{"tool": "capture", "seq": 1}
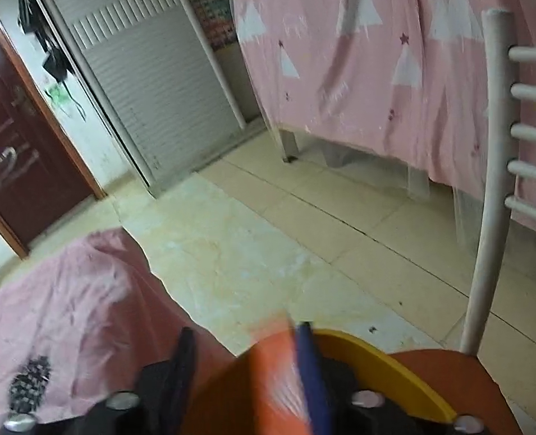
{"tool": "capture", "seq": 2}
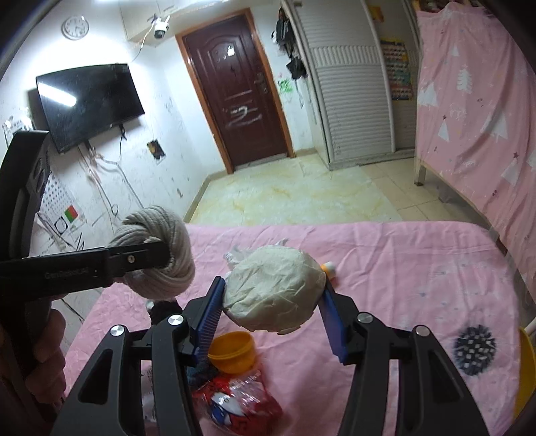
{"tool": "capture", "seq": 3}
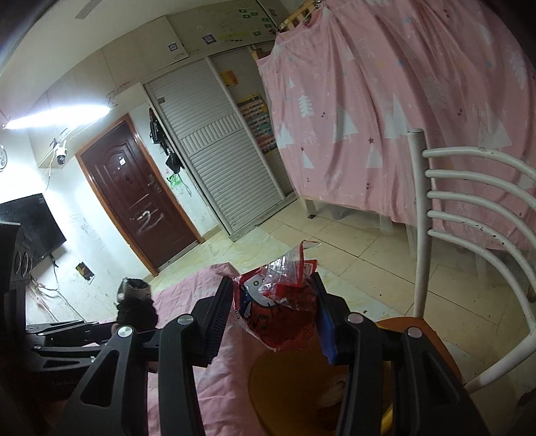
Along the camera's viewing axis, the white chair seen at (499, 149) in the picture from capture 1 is 0.26 meters out.
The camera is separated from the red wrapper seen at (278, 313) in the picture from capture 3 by 0.09 meters.
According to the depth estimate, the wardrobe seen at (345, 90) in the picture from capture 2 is 1.45 meters from the camera.
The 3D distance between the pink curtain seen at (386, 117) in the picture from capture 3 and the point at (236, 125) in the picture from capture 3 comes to 1.58 meters.
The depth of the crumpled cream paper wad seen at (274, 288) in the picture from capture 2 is 0.10 meters.
